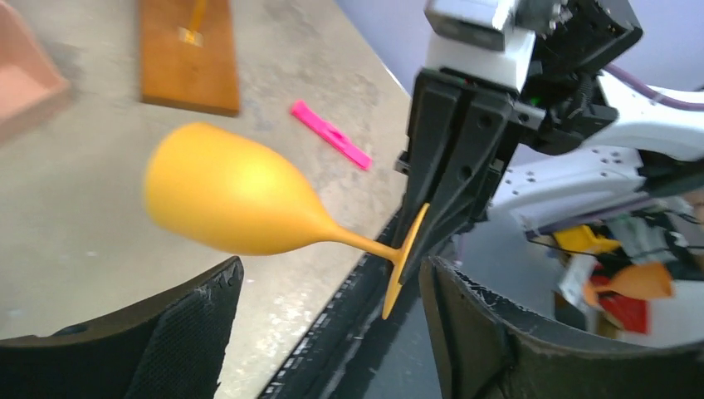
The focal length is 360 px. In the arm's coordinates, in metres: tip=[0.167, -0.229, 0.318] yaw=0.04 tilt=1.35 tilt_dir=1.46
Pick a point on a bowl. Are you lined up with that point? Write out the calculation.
Bowl: pixel (25, 71)
Spot straight below the gripper: (186, 336)
Error right in the picture ≈ -0.211 m
Error up in the picture ≈ 0.244 m
Picture right, in the arm's axes = (cos(yaw), sin(yaw)) = (cos(0.04), sin(0.04)) = (0.999, 0.040)
Picture up, in the arm's axes = (-sin(yaw), cos(yaw)) = (-0.040, 0.999)
Move = error right · picture right + error up · picture up = -0.211 · (0.999, 0.040) + 0.244 · (-0.040, 0.999) = (-0.221, 0.235) m
Goal = tip + move = (0.167, -0.229) + (-0.221, 0.235) = (-0.054, 0.006) m
Length of the move = √((-0.221)² + 0.235²) = 0.323 m
Lined up (within 0.02 m)? 0.323 ≥ 0.02, so no
